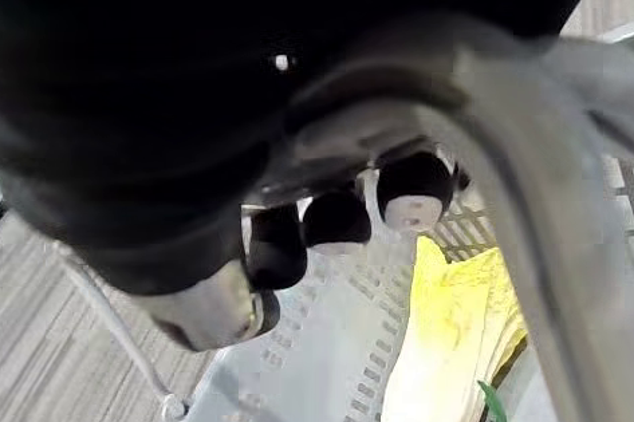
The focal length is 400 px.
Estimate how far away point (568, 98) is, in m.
0.060
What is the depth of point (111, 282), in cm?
8.1
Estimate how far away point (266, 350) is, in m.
0.280
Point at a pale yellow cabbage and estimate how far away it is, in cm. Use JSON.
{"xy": [447, 344], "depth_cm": 32.1}
